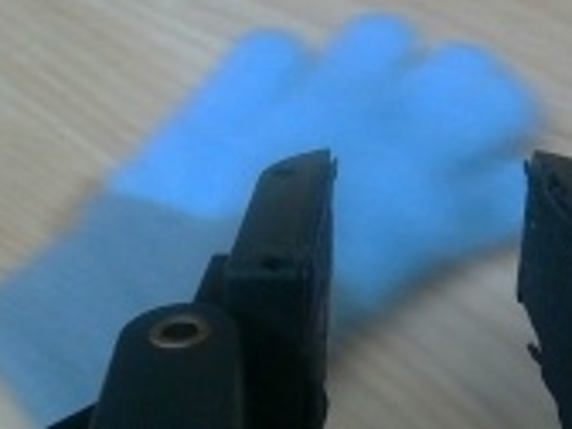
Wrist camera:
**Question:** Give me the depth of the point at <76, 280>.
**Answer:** 0.16 metres

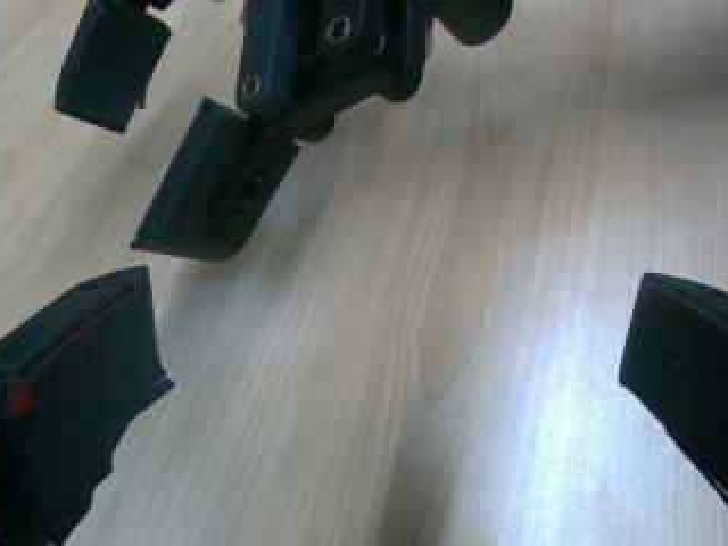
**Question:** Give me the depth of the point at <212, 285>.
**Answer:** 0.19 metres

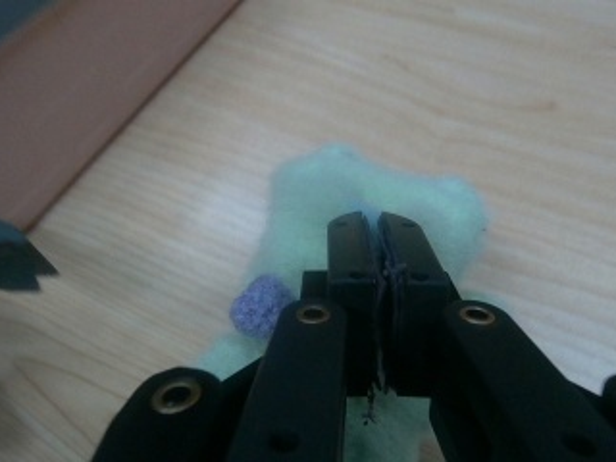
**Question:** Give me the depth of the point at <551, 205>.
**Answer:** 0.18 metres

